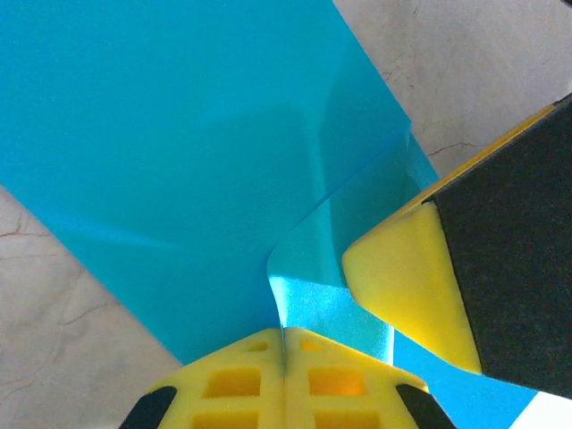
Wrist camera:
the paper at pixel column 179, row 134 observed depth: 9cm
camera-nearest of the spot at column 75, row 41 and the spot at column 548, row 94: the spot at column 75, row 41
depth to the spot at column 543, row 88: 14cm
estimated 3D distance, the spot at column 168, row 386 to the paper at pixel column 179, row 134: 6cm
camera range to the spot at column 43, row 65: 8cm
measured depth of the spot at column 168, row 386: 6cm
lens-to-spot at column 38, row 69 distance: 8cm
